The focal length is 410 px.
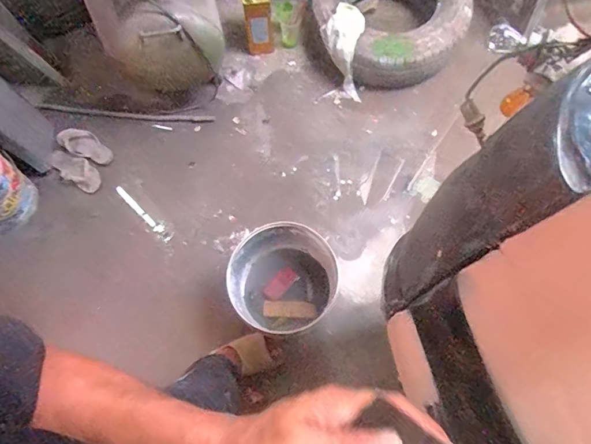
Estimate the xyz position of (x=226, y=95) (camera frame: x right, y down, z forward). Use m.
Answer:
(-0.274, -0.503, 1.645)

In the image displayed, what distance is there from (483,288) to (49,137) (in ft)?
5.422

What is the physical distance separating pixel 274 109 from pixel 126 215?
69.5 centimetres

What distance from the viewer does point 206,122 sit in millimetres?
1623

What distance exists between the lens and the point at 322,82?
1.689m

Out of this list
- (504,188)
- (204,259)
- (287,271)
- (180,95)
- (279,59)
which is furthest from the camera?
(279,59)

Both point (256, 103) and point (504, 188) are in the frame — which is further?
point (256, 103)

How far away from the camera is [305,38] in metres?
1.717

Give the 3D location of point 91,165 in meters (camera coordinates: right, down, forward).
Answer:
(-0.747, -0.206, 1.517)

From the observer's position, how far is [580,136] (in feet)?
0.945

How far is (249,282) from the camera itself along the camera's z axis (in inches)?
48.75

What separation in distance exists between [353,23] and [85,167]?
44.41 inches

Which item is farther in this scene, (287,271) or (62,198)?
(62,198)

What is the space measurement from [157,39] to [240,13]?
0.571 m

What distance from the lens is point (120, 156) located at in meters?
1.516

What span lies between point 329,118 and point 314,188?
1.036ft

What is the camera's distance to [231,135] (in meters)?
1.598

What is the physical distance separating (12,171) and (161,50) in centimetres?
60.3

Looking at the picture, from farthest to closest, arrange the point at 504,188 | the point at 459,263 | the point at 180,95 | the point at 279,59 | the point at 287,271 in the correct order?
1. the point at 279,59
2. the point at 180,95
3. the point at 287,271
4. the point at 459,263
5. the point at 504,188

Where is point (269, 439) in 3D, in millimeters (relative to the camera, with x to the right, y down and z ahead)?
(-15, 129, 248)

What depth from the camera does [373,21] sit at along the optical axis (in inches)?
71.89

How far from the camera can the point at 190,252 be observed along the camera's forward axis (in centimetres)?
142.2

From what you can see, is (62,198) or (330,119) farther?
(330,119)
